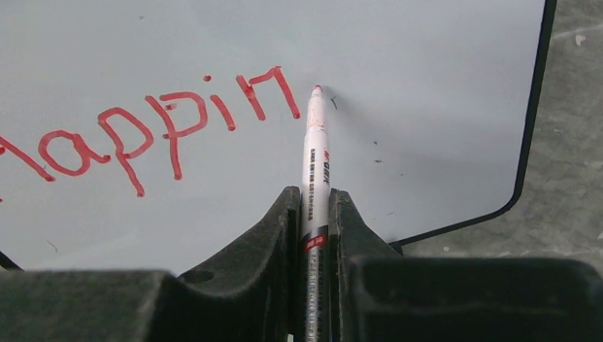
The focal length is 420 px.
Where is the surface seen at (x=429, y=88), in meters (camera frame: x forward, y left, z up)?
(0.199, -0.063, 0.040)

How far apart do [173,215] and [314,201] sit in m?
0.121

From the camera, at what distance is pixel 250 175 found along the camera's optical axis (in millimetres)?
224

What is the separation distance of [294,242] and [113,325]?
0.087 metres

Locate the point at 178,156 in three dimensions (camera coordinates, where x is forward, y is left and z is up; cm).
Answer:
(21.0, 5.9, 0.7)

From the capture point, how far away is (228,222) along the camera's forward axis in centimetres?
24.6

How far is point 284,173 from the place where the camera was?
226 mm

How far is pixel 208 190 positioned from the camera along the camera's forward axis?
227 mm

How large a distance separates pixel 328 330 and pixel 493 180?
0.186 m

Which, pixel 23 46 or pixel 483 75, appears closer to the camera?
pixel 23 46

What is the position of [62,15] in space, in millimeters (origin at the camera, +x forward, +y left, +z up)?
(158, 87, 57)

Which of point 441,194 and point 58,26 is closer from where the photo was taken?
point 58,26

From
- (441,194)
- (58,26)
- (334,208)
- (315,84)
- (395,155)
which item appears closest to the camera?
(334,208)

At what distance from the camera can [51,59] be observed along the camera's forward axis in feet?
0.555

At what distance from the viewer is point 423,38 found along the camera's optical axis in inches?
7.08

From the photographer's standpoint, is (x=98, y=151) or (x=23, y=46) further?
(x=98, y=151)

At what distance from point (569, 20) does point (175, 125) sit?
1.058ft

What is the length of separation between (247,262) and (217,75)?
11.4cm

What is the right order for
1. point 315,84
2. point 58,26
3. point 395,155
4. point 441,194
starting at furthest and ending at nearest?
point 441,194, point 395,155, point 315,84, point 58,26

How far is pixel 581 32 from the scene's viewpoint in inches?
12.62

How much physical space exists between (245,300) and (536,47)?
188mm

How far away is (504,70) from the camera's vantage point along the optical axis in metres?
0.195

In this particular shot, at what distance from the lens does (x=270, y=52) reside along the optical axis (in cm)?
17.8
